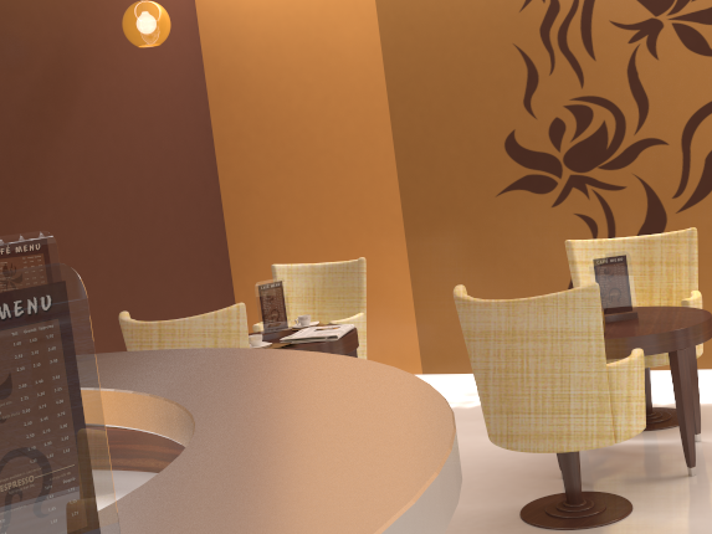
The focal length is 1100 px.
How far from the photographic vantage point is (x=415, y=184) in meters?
7.50

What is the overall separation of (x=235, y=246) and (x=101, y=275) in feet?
4.68

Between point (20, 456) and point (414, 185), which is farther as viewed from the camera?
point (414, 185)

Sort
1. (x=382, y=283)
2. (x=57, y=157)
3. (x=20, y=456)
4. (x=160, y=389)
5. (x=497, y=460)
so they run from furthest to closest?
1. (x=382, y=283)
2. (x=57, y=157)
3. (x=497, y=460)
4. (x=160, y=389)
5. (x=20, y=456)

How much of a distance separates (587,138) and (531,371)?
2.85 metres

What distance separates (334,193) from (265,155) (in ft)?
2.11

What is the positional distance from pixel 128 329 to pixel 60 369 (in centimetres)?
403

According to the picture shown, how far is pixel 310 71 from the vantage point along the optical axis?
779cm

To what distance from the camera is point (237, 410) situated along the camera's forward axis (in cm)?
238

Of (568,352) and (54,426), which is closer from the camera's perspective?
(54,426)

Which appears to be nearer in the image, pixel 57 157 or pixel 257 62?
pixel 57 157

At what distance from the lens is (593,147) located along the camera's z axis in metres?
6.85

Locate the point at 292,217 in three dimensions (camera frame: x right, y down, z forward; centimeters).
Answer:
(-46, -36, 803)

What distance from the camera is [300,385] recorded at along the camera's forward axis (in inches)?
101

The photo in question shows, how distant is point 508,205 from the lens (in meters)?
7.19

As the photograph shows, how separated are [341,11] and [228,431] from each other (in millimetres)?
5804

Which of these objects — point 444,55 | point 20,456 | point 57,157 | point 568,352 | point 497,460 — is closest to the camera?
point 20,456

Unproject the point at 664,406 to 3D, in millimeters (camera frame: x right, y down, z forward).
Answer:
(1766, 798, 6359)

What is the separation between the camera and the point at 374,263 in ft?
25.4

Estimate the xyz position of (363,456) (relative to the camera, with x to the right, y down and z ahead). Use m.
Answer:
(0.01, 0.32, 1.87)

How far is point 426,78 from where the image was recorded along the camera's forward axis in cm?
735

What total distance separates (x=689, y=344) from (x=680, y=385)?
0.62 feet

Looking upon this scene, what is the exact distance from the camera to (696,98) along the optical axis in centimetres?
650
